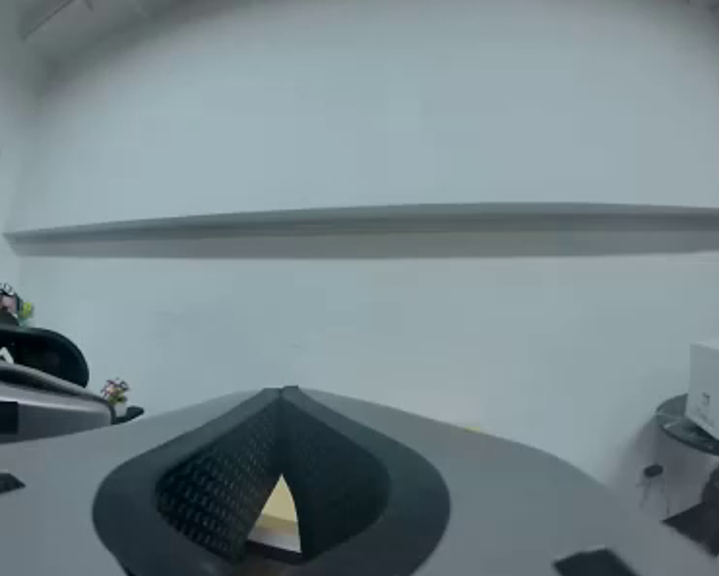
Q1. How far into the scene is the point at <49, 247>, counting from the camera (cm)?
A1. I'd estimate 119.4 cm.

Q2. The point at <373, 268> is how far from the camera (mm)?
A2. Looks like 1102 mm.

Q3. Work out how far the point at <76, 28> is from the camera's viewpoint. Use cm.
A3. Somewhere near 87.7 cm.

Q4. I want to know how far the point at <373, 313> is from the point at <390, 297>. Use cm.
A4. The distance is about 8.5 cm.

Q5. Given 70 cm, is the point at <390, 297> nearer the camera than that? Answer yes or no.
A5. No.

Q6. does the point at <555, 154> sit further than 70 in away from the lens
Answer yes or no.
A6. No.

